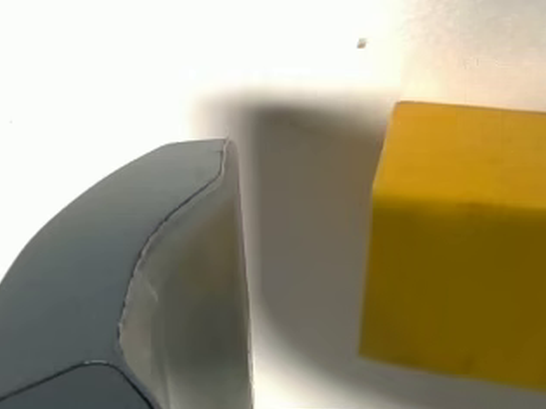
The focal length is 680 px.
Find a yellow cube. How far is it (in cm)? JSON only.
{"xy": [491, 243], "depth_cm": 11.4}
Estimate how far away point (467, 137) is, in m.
0.131
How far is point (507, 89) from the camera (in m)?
0.140
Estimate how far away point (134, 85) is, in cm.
16.4
